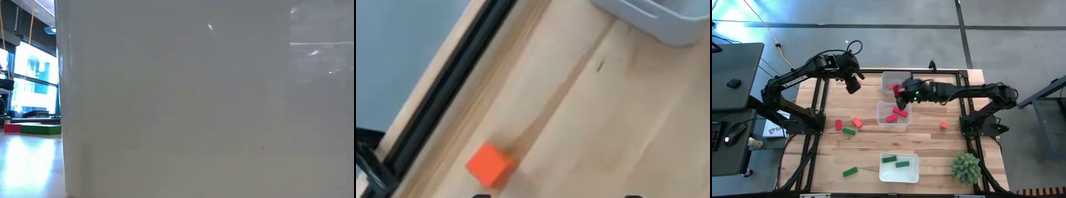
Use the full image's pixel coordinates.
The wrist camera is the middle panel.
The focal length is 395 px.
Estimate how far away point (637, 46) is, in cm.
36.0
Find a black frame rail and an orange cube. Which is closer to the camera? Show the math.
Black frame rail: at (446, 94), depth: about 39.3 cm
Orange cube: at (490, 165), depth: about 35.6 cm
Depths: 35.6 < 39.3
Answer: orange cube
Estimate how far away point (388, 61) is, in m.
1.450
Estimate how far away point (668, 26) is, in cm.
30.6
